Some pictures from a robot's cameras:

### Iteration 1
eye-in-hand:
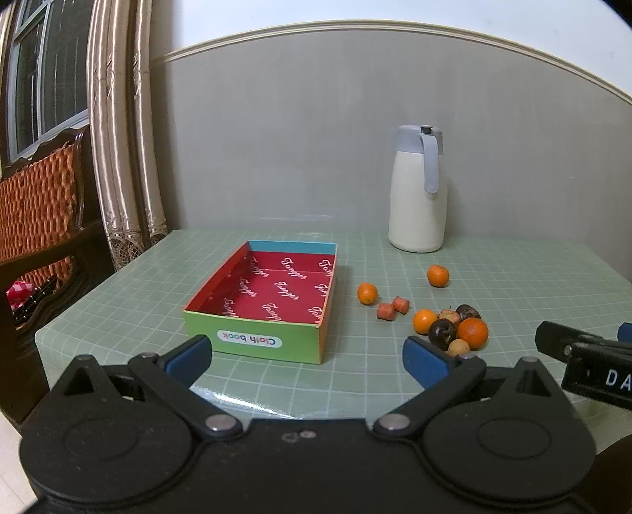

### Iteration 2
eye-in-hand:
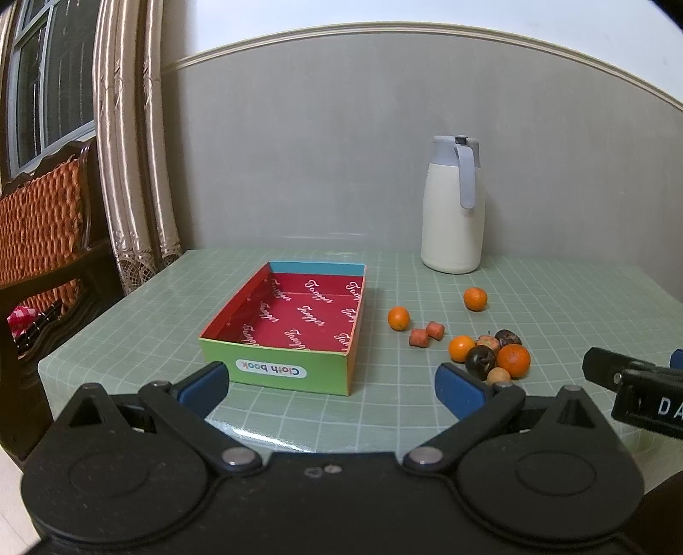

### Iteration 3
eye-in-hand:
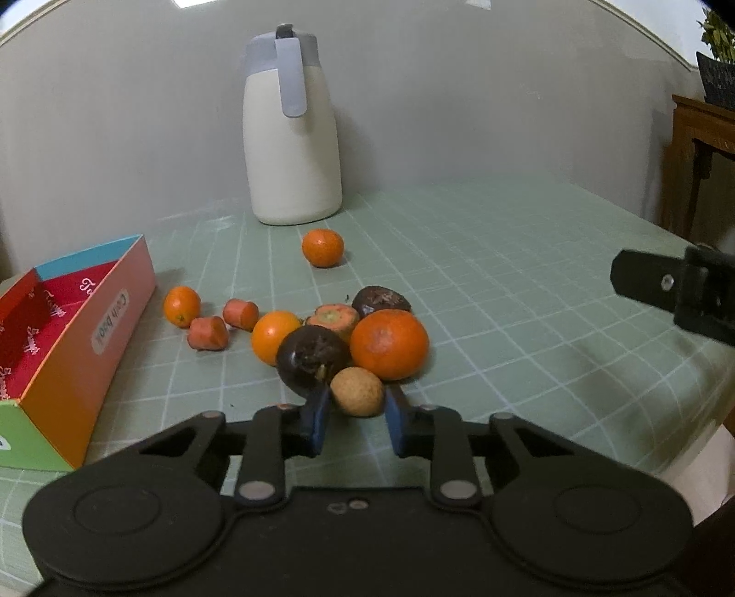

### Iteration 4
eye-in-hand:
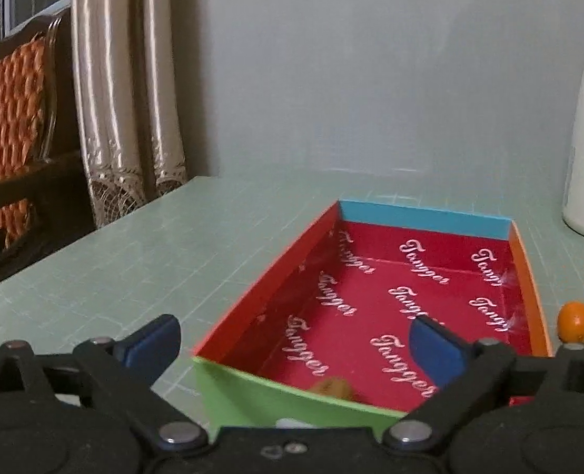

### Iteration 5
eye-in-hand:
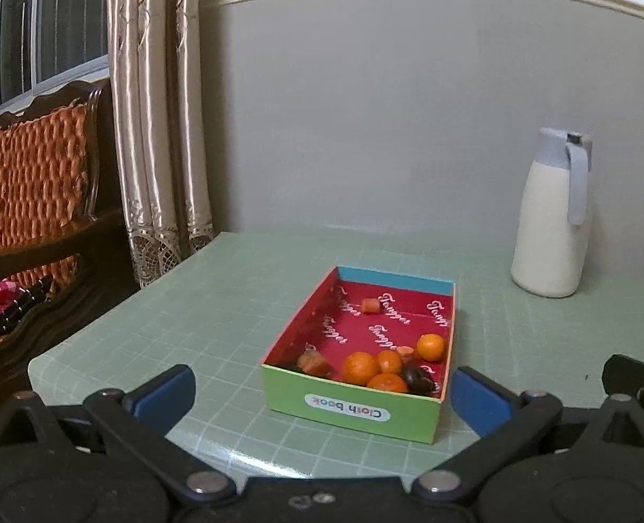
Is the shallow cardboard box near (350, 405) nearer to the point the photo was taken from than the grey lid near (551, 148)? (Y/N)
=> Y
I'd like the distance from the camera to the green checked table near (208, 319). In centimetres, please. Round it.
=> 53 cm
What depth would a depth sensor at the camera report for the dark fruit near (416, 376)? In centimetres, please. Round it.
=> 37 cm
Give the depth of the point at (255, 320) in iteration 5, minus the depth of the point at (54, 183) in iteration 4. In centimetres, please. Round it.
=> -13 cm
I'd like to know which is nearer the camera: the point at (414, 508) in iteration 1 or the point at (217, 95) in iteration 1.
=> The point at (414, 508) in iteration 1
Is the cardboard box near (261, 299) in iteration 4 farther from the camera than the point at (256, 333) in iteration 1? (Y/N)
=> N
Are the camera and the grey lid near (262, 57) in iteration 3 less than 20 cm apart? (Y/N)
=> N
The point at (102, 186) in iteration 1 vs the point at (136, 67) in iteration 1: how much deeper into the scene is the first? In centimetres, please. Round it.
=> 11 cm
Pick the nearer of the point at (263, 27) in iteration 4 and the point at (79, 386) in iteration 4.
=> The point at (79, 386) in iteration 4
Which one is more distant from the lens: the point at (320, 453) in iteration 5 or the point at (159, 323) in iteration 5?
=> The point at (159, 323) in iteration 5
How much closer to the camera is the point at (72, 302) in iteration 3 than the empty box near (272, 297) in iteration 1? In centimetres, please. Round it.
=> 17 cm
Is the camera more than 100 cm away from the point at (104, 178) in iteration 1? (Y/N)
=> N
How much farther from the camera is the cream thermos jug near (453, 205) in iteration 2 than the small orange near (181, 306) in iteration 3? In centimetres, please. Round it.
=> 30 cm
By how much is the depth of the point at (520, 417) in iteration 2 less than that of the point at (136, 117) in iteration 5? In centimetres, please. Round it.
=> 64 cm
